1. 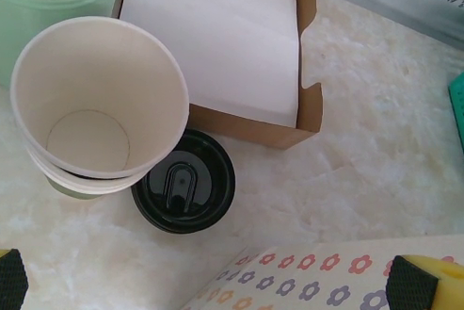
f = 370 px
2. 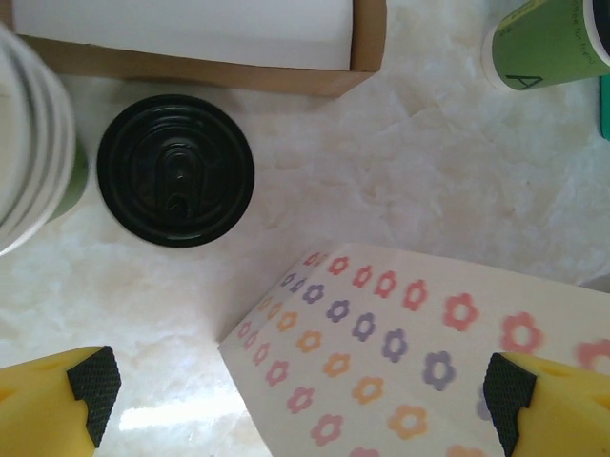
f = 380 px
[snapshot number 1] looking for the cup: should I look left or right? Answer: left
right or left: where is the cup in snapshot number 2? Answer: right
